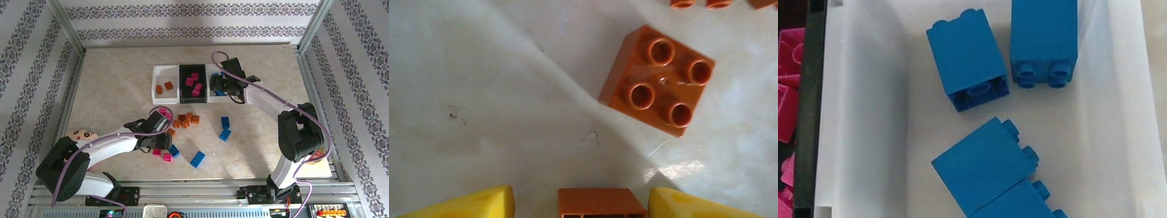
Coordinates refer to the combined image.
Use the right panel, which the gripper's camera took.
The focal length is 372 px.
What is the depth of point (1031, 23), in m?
0.18
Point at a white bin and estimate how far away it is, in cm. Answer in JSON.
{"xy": [864, 105], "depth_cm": 16.1}
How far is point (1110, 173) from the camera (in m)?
0.14
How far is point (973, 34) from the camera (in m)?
0.19
